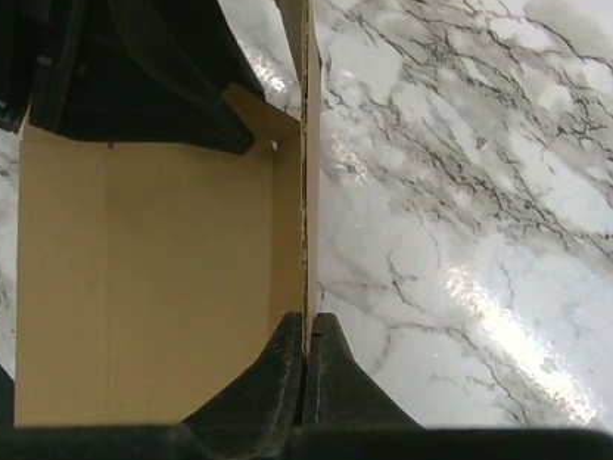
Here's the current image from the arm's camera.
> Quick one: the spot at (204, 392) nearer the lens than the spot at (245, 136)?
No.
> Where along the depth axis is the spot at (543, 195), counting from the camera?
It's about 300 mm away.
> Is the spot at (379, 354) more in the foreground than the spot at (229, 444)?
No.
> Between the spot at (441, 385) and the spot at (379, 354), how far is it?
Straight line: 36 mm.
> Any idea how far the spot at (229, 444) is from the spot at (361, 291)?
About 238 mm apart.
